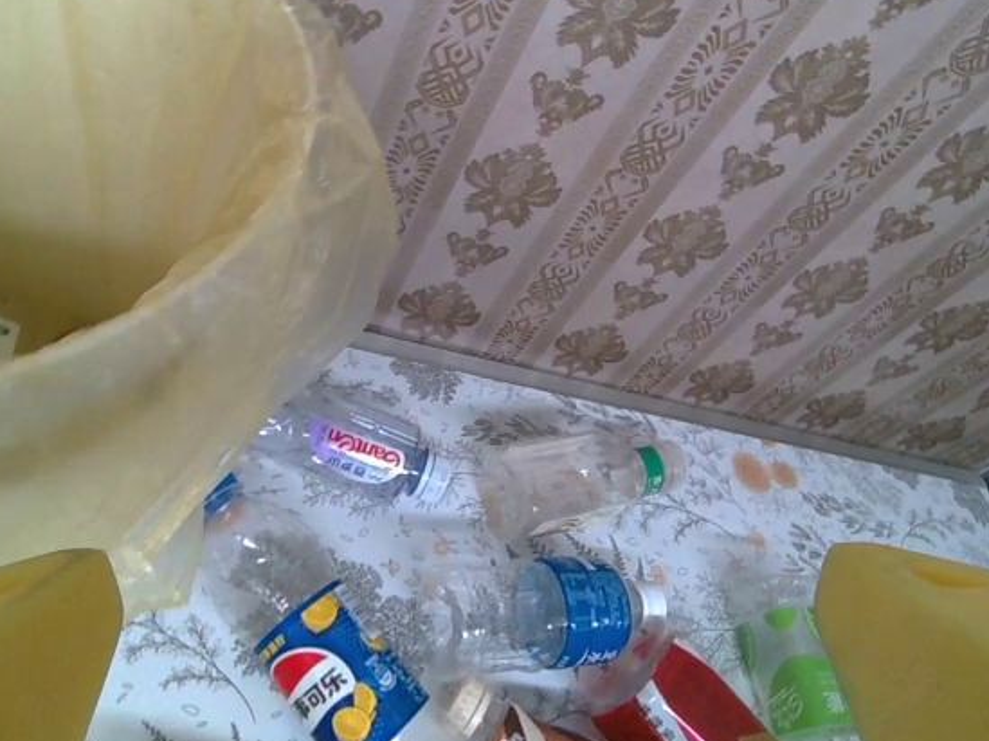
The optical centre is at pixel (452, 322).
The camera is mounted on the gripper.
- Give me the position of the white-labelled bottle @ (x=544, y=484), taking the gripper's closed fingertip point as the reference, in inches along the camera axes (x right, y down, z forward).
= 2.3, 2.7, 14.1
